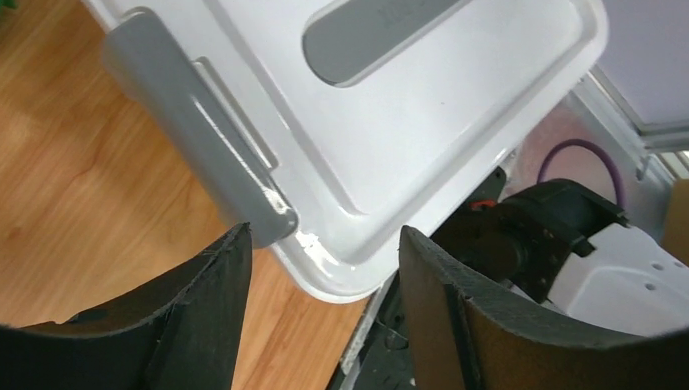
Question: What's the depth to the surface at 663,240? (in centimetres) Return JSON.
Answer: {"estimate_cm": 61.6}

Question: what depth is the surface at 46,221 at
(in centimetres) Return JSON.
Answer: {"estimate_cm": 27.1}

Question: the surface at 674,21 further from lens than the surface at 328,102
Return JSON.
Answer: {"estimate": true}

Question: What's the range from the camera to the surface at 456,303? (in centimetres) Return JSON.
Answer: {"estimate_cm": 8.6}

